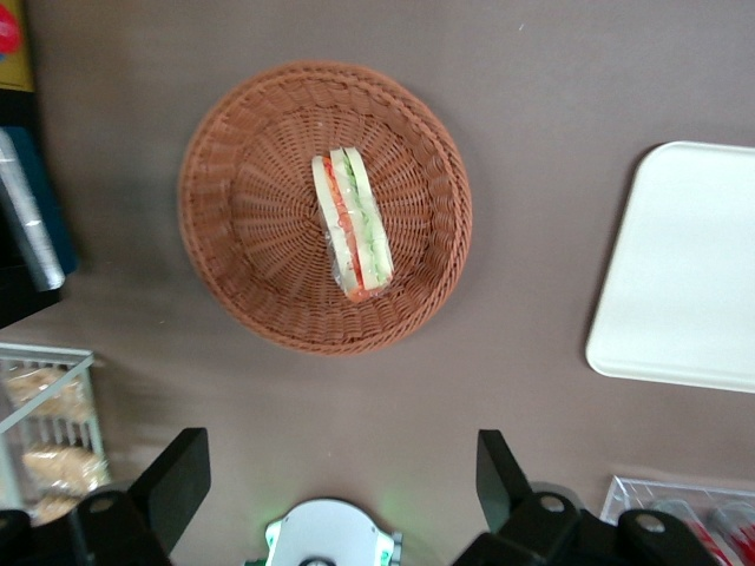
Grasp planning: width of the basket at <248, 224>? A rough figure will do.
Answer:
I'd put it at 29 cm.
